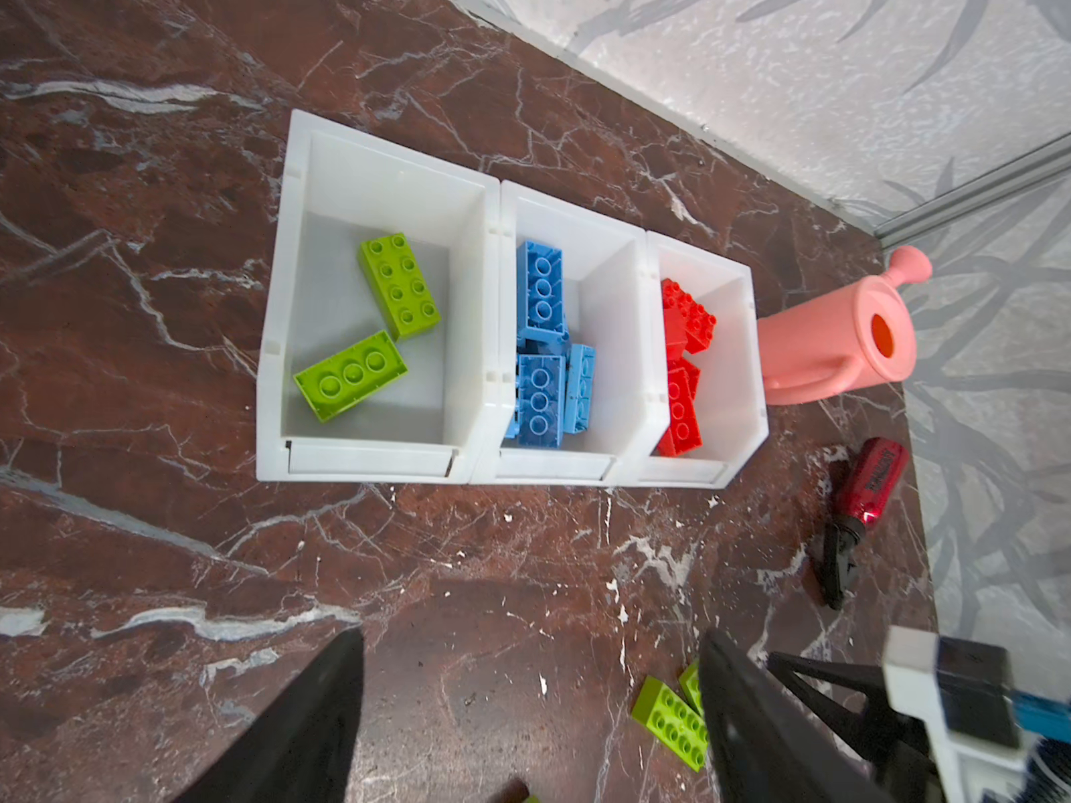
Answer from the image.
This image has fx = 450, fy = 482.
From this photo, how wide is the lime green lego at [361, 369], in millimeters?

31 mm

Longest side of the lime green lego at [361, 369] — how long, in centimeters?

6.4 cm

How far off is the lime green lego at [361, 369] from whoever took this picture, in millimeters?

294 mm

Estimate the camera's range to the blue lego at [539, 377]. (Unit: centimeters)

33.3 cm

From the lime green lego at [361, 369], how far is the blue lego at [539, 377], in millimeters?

124 mm

